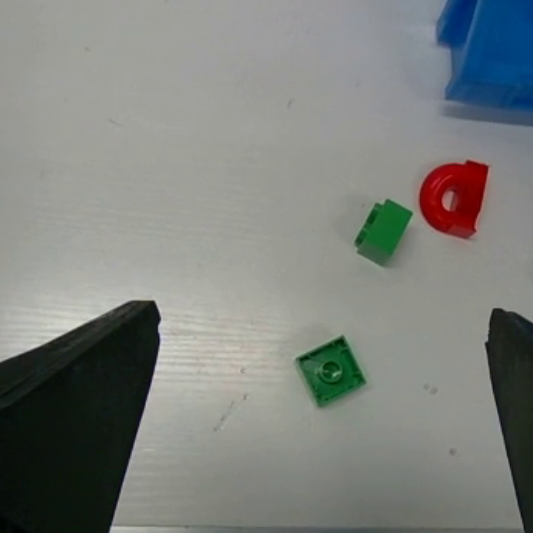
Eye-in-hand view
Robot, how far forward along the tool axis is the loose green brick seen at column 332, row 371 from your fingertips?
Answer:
About 9.6cm.
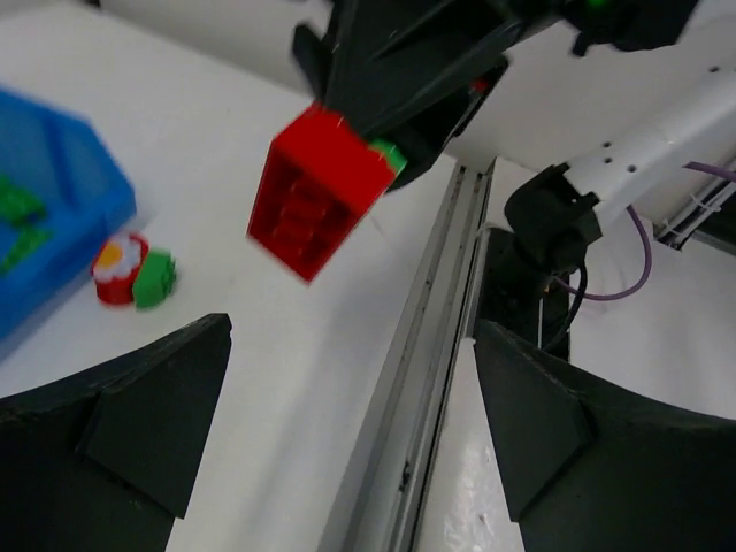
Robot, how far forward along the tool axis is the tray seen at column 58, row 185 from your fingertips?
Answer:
About 25.4cm.
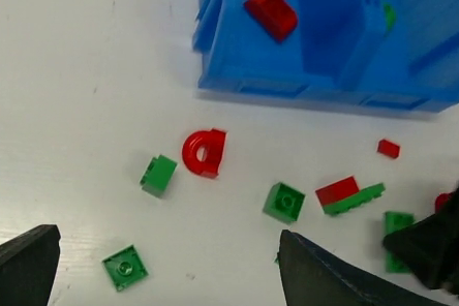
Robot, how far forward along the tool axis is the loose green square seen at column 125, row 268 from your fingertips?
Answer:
About 10.3cm.
